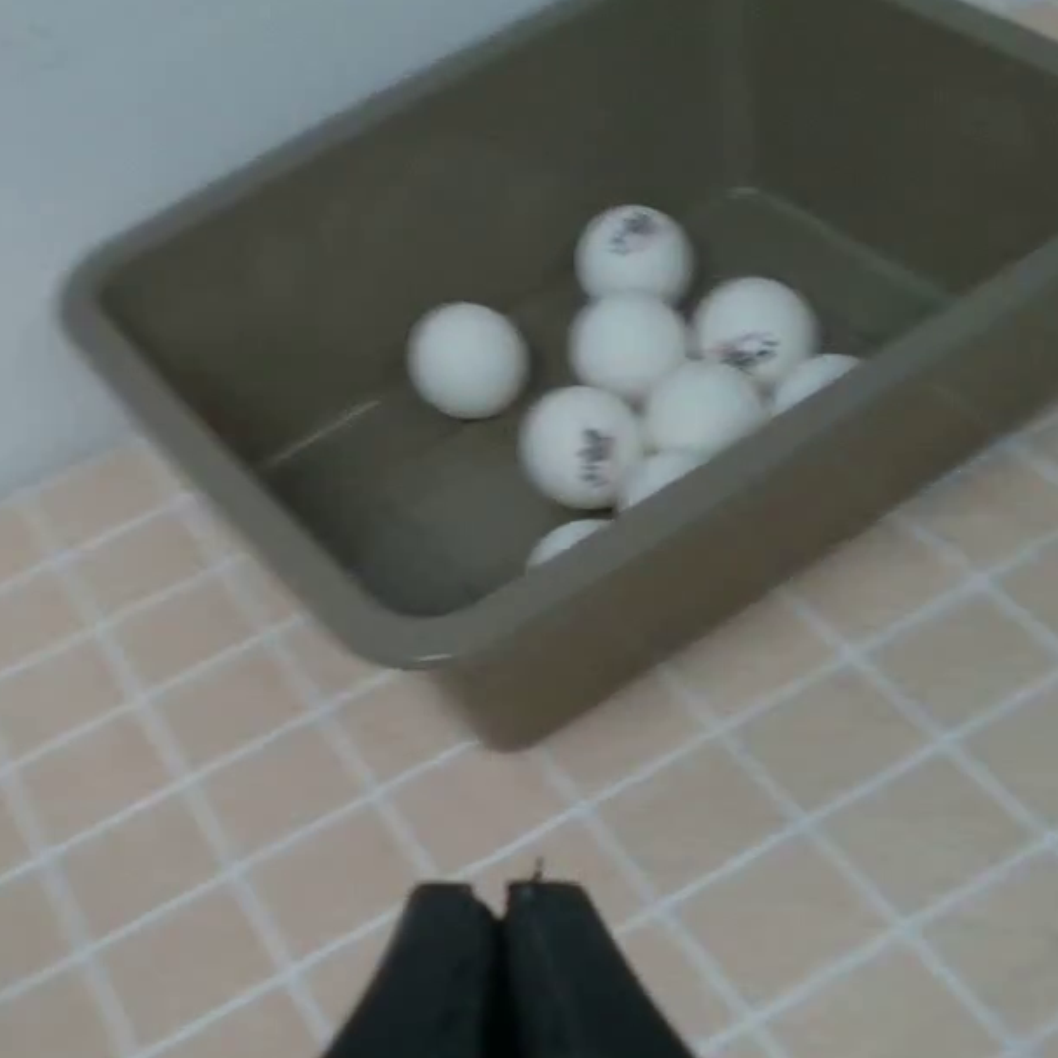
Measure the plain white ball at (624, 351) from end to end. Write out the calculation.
Actual size ~ 3.5 cm
Opposite edges: (608, 391), (646, 297)
Size in the image = sqrt((646 - 608)**2 + (391 - 297)**2) = 101 px
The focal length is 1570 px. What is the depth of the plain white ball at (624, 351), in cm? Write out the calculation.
Depth = focal length * actual size / size in the image = 1570 * 3.5 / 101 = 54.4 cm
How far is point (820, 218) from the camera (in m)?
0.59
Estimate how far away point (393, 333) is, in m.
0.57
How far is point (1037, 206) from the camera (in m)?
0.50
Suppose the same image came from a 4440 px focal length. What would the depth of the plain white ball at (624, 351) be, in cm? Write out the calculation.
Depth = focal length * actual size / size in the image = 4440 * 3.5 / 101 = 153.9 cm
